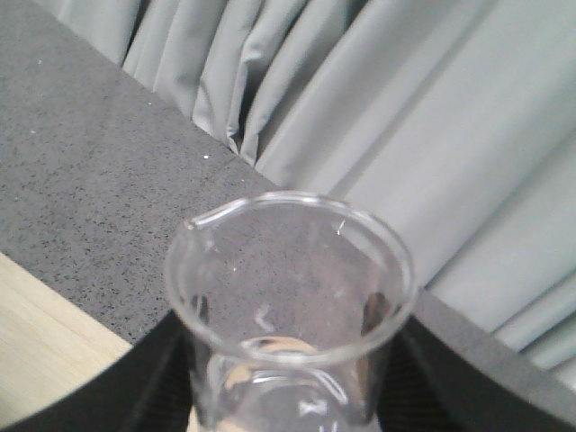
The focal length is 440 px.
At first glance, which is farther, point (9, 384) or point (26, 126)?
point (26, 126)

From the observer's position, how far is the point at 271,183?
0.612 m

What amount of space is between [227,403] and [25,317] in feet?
0.807

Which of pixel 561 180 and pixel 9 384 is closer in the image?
pixel 9 384

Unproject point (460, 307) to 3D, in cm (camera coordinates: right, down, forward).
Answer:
(23.5, 14.1, 61.7)

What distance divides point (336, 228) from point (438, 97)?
44.6 cm

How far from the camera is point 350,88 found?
533mm

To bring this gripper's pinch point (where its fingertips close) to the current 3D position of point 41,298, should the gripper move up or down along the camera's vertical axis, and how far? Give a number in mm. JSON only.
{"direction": "down", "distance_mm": 34}

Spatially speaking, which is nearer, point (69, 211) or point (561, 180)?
point (69, 211)

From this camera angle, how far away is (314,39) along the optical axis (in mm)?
499

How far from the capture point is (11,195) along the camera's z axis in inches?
15.22

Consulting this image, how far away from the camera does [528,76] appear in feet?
1.561

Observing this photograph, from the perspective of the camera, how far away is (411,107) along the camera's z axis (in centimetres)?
55.6

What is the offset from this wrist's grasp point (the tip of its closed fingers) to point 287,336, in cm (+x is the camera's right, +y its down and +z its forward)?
(-0.2, 1.3, 3.4)

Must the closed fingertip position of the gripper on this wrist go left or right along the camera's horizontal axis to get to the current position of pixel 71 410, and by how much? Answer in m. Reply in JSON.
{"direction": "left", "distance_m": 0.034}

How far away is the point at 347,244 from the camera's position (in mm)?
151

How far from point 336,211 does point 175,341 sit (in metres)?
0.073

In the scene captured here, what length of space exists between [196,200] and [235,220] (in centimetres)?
39.2

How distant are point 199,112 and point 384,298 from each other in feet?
1.808

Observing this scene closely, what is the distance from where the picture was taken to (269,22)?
1.636 ft

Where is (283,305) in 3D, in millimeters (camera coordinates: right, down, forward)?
(-3, 34, 152)

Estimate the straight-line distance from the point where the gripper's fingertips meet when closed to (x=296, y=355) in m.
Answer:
0.018

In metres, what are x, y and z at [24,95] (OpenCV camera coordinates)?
(-0.289, -0.120, 0.482)

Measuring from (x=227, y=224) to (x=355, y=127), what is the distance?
0.472 meters

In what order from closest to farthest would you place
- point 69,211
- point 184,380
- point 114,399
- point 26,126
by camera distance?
1. point 114,399
2. point 184,380
3. point 69,211
4. point 26,126

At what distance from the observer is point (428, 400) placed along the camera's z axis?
0.076 m

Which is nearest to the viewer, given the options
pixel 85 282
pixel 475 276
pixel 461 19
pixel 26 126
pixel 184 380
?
pixel 184 380
